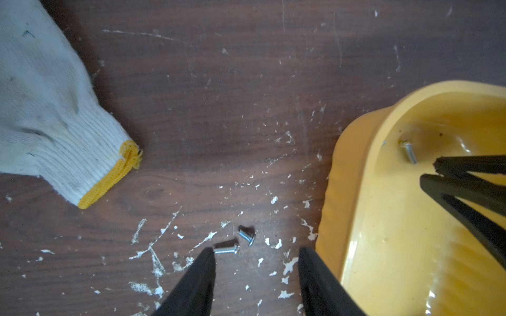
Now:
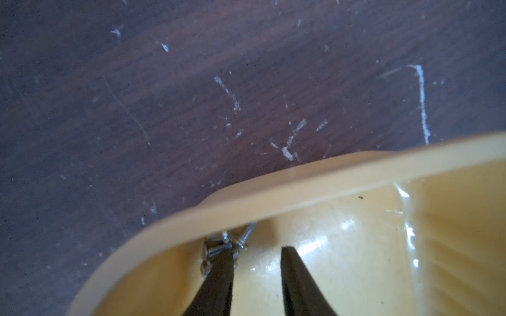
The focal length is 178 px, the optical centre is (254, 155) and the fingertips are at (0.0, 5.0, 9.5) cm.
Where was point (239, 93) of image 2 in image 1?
[403, 61]
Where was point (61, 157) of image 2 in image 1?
[285, 49]
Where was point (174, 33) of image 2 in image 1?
[384, 7]
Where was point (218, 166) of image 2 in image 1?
[371, 100]
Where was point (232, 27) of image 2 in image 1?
[416, 21]
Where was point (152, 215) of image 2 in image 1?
[321, 113]
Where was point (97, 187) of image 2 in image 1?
[296, 79]
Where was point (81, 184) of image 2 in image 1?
[288, 72]
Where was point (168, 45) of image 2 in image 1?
[378, 13]
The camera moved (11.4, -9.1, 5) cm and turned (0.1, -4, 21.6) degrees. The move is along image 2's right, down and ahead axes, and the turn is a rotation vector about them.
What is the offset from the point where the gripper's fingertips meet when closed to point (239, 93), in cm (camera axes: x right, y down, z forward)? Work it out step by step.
Same point in image 1: (403, 61)
Lens distortion: small
With the camera's turn undone = (403, 61) rotated by (-0.1, 4, -21.6) degrees = (376, 3)
Parallax in x = 376 − 239 = 137 px
Pixels from centre = 376 − 254 = 122 px
Depth = (focal length × move right − pixels from centre × move ahead) ÷ parallax = (178 × 11.4 − 122 × 5) ÷ 137 = (2029.2 − 610) ÷ 137 = 1419.2 ÷ 137 = 10.4 cm
Right of the camera ≈ -0.9 cm
Down from the camera ≈ -3.4 cm
From the fingertips = (right, down, depth) − fingertips = (-0.9, -3.4, 10.4) − (0.0, 5.0, 9.5) = (-0.9, -8.4, 0.9) cm
Is that point where the fingertips would close? no
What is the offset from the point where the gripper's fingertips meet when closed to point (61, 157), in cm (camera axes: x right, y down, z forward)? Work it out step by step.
Same point in image 1: (285, 49)
Lens distortion: small
With the camera's turn undone = (285, 49) rotated by (-0.1, 4, -21.6) degrees = (256, 42)
Parallax in x = 256 − 61 = 195 px
Pixels from centre = 256 − 254 = 2 px
Depth = (focal length × move right − pixels from centre × move ahead) ÷ parallax = (178 × 11.4 − 2 × 5) ÷ 195 = (2029.2 − 10) ÷ 195 = 2019.2 ÷ 195 = 10.4 cm
Right of the camera = (x − centre x) × depth ÷ focal length = (61 − 254) × 10.4 ÷ 178 = -11.3 cm
Down from the camera = (y − centre y) × depth ÷ focal length = (157 − 155) × 10.4 ÷ 178 = 0.1 cm
From the fingertips = (right, down, depth) − fingertips = (-11.3, 0.1, 10.4) − (0.0, 5.0, 9.5) = (-11.3, -4.9, 0.9) cm
Is that point where the fingertips would close? no
